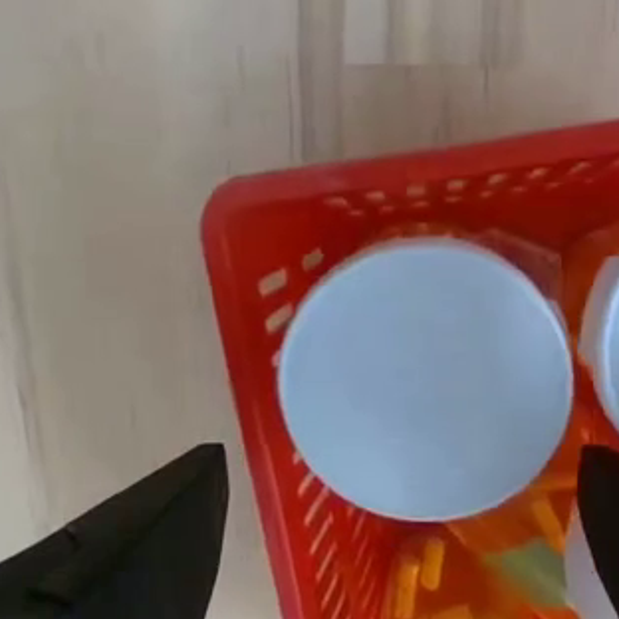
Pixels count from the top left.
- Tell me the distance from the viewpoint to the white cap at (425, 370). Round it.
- 10cm
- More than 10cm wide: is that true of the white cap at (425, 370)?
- no
